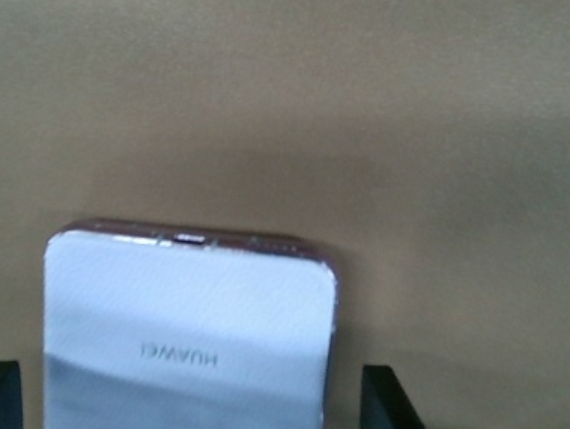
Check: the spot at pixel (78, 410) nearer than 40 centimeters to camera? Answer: Yes
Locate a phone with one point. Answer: (187, 393)
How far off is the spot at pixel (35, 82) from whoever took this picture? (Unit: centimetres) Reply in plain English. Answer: Estimated at 14.5 centimeters.
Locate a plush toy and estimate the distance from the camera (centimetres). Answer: I don't see the plush toy anywhere in the frame.
